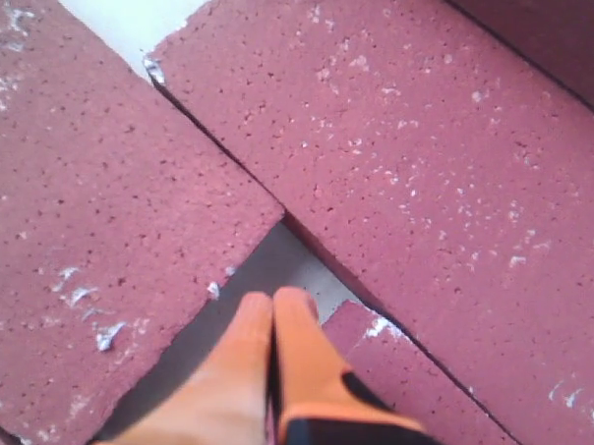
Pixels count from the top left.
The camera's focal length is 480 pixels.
How far ahead of the fingertips is the brick at (x=107, y=212), measured along the gripper's pointing direction, in centimetres? No need to be exact. Format: JSON
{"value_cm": 5}
Determine the lateral and vertical displacement of the end effector required to align it with the brick at (x=107, y=212) in the gripper's own frame. Answer in centimetres. No need to be exact. Format: JSON Positive means right and down.
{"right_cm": -6, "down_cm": -1}
